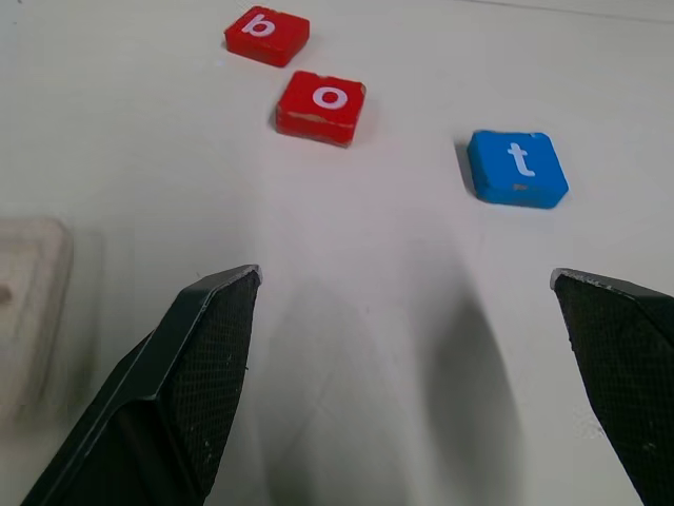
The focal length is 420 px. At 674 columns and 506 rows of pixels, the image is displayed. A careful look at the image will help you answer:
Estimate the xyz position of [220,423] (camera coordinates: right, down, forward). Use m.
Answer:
(-0.021, 0.032, 0.076)

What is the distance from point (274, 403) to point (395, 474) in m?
0.04

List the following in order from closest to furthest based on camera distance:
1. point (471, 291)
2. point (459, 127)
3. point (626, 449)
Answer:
point (626, 449) < point (471, 291) < point (459, 127)

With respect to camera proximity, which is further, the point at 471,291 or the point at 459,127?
the point at 459,127

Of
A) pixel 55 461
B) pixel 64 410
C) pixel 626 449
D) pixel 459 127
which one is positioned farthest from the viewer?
pixel 459 127

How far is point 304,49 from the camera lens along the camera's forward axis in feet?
0.68

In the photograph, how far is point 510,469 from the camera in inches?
4.08

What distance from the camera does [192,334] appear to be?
6.7 cm

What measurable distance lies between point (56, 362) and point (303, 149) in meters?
0.11

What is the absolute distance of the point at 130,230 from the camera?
13.3 cm

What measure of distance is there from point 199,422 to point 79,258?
0.269ft

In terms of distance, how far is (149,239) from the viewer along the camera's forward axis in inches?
5.20

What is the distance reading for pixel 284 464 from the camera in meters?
0.10

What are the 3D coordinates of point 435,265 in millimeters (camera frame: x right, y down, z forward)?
(35, 4, 139)

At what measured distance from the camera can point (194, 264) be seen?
129mm

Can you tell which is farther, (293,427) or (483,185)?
(483,185)

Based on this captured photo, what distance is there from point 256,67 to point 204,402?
168mm

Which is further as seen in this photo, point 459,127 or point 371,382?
point 459,127

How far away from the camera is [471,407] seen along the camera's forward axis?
11.2cm

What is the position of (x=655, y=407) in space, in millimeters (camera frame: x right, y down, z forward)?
(52, 25, 66)

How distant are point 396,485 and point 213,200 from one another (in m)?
0.10

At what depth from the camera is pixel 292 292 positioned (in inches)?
4.99

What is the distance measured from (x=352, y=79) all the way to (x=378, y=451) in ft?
0.54
